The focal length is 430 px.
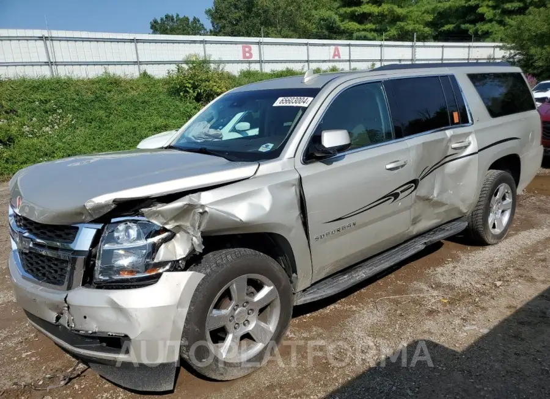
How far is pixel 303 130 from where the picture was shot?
3.12 metres

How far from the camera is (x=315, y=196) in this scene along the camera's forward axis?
2980 millimetres

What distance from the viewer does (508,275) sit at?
13.7 ft

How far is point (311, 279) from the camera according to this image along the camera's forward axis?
124 inches

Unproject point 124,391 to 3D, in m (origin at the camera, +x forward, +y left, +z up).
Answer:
(2.70, 0.95, -1.21)

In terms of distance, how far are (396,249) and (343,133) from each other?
139cm

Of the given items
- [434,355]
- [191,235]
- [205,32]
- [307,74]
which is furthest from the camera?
[205,32]

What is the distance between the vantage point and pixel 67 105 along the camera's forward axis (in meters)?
13.2

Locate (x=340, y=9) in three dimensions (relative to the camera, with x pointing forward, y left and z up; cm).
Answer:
(3866, -591, 1713)

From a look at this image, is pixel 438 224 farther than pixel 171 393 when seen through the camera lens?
Yes

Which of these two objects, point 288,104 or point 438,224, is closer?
point 288,104

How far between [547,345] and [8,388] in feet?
12.0

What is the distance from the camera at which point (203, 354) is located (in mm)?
2494

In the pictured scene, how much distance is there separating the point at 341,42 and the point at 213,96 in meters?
13.8

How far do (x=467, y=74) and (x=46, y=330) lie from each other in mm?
4498

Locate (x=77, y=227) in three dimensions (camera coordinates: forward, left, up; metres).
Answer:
(2.37, 1.09, -0.15)

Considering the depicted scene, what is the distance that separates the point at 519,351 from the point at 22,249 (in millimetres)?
3368

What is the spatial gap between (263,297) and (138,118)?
12.4 meters

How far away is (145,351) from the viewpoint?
2299mm

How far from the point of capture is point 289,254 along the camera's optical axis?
115 inches

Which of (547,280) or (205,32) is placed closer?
(547,280)

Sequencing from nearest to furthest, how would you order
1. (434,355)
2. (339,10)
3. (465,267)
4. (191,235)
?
(191,235), (434,355), (465,267), (339,10)

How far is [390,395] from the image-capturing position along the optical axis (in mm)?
2592
